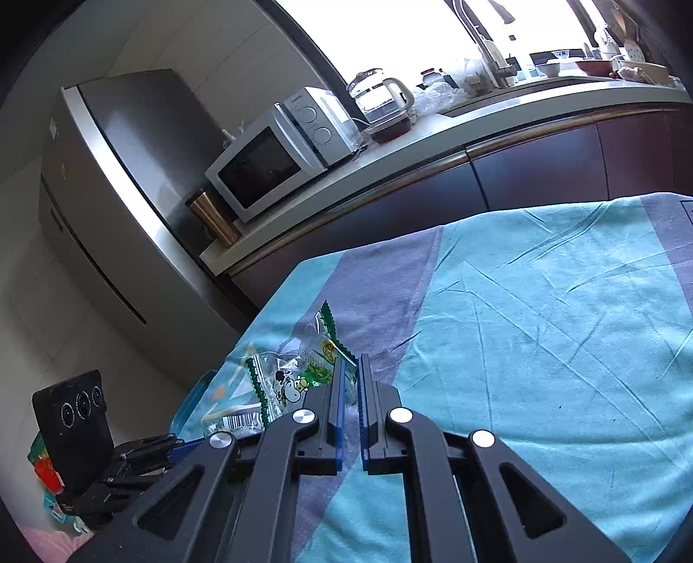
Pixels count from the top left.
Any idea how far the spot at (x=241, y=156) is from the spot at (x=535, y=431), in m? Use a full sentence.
Going straight from the spot at (x=241, y=156) to the spot at (x=535, y=431) covers 0.877 meters.
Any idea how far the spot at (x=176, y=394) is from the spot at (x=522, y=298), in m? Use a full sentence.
Going straight from the spot at (x=176, y=394) to the spot at (x=522, y=298) covers 1.702 meters.
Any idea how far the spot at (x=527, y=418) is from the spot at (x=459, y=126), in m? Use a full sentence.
Going straight from the spot at (x=527, y=418) to the spot at (x=459, y=126) covers 0.486 meters.
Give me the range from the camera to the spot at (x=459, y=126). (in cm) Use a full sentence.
The spot at (x=459, y=126) has a depth from the camera of 38.6 centimeters.
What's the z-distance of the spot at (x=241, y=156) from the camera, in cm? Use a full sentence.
The range from the camera to the spot at (x=241, y=156) is 67.6 centimeters.
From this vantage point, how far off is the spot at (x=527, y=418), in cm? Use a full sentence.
From the lens, the spot at (x=527, y=418) is about 12.0 centimeters away.
